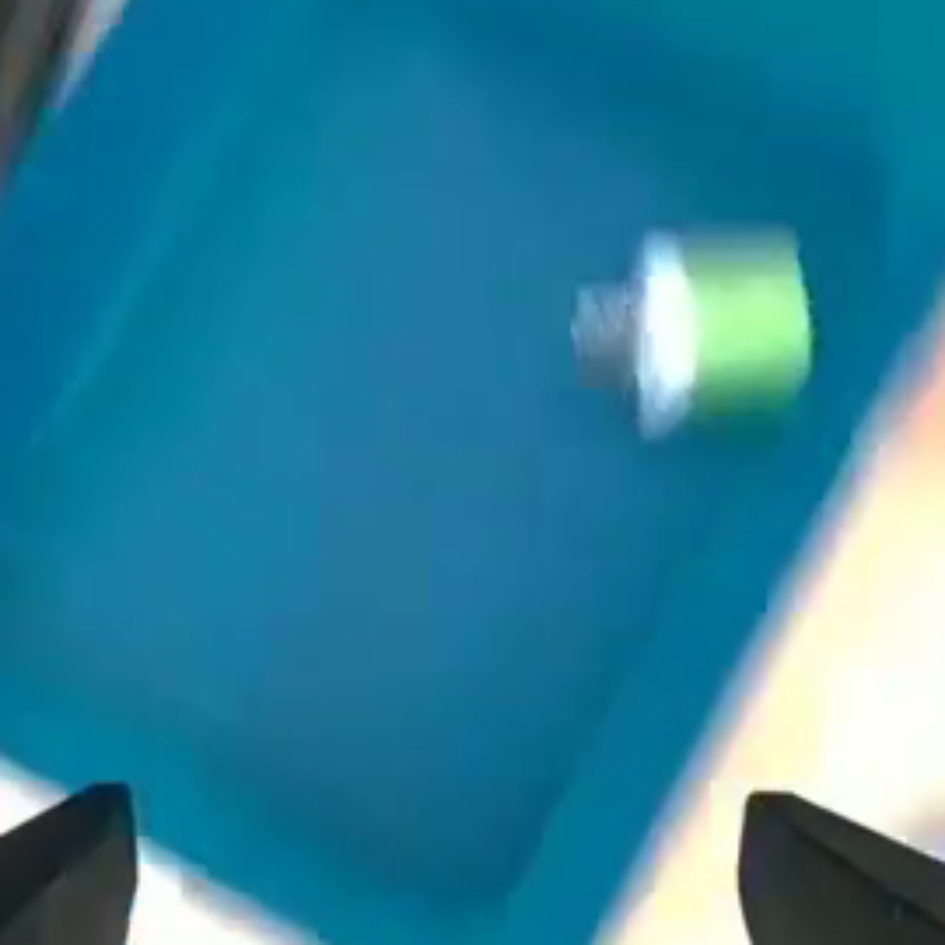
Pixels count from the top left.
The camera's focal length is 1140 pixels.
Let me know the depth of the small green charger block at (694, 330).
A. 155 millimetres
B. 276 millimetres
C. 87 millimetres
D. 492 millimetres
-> B
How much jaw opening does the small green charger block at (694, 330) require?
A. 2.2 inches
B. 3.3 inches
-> A
